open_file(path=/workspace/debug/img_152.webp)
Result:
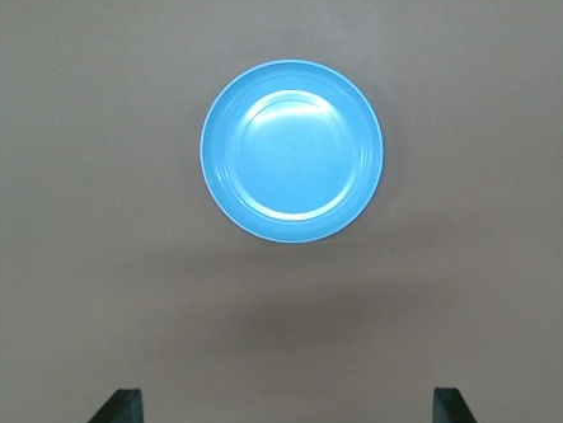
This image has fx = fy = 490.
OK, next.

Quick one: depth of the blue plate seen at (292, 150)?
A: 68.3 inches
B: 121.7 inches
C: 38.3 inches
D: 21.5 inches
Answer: D
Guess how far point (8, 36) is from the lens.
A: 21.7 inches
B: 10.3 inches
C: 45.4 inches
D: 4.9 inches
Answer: A
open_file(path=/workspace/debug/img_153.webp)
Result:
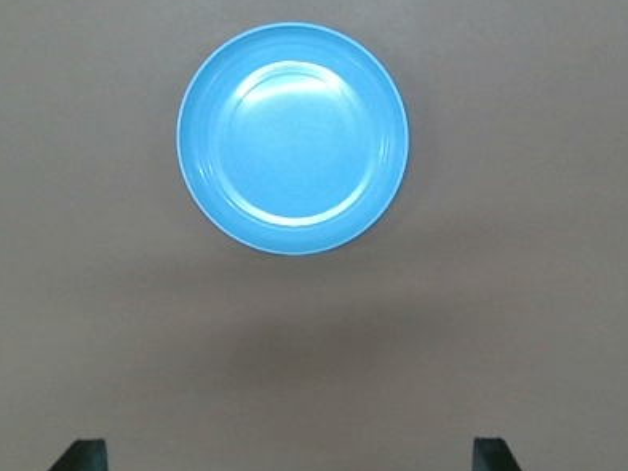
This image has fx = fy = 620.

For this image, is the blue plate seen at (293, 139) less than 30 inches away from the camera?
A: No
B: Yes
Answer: B
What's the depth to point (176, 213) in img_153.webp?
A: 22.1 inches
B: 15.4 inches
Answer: A
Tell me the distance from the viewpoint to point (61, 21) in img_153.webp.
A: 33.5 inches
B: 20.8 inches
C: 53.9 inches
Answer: B
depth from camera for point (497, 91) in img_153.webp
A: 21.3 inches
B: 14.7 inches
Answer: A
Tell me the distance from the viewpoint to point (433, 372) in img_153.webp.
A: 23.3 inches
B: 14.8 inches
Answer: A
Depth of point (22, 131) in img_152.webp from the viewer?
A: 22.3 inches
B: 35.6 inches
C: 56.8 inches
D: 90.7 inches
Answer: A
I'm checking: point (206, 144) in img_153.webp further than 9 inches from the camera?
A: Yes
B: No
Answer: A
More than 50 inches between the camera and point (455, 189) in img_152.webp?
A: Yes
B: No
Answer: B
